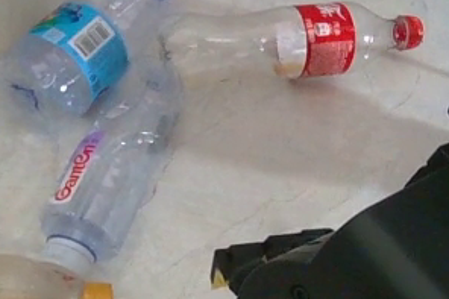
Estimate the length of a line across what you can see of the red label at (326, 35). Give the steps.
Physical span ≈ 5.8 cm
Edges: (325, 5), (328, 75)
Span in the image = √((328 − 325)² + (75 − 5)²) = 70 px
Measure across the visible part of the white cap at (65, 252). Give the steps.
Physical span ≈ 3.1 cm
Edges: (45, 243), (92, 265)
Span in the image = √((92 − 45)² + (265 − 243)²) = 52 px
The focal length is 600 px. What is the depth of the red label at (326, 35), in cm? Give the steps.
Distance from the camera = focal length × physical span ÷ span in the image = 600 × 5.8 ÷ 70 = 49.7 cm
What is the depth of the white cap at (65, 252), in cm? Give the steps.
Distance from the camera = focal length × physical span ÷ span in the image = 600 × 3.1 ÷ 52 = 35.8 cm
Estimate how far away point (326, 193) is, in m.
0.468
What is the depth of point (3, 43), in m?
0.484
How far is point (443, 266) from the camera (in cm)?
13.4
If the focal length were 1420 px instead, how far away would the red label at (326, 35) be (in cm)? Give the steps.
Distance from the camera = focal length × physical span ÷ span in the image = 1420 × 5.8 ÷ 70 = 117.7 cm
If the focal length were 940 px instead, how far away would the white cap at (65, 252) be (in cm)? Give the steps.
Distance from the camera = focal length × physical span ÷ span in the image = 940 × 3.1 ÷ 52 = 56.0 cm
